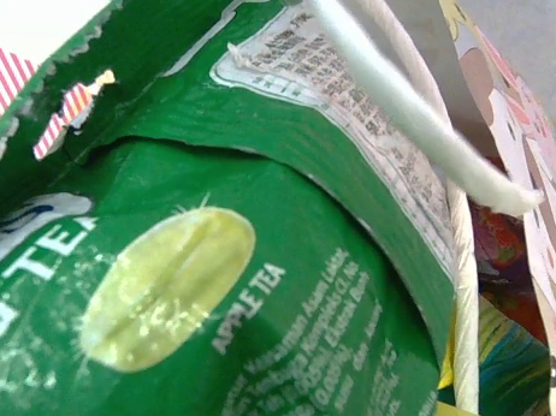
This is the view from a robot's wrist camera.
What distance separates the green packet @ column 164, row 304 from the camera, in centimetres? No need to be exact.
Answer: Maybe 5 centimetres.
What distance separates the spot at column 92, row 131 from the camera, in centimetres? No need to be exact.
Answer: Maybe 7 centimetres.
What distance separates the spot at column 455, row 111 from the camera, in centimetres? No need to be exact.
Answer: Maybe 15 centimetres.
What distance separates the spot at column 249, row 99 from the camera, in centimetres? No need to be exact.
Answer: Maybe 7 centimetres.
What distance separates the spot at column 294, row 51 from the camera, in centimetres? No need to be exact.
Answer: Maybe 8 centimetres.
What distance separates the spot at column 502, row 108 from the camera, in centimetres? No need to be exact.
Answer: Maybe 16 centimetres.
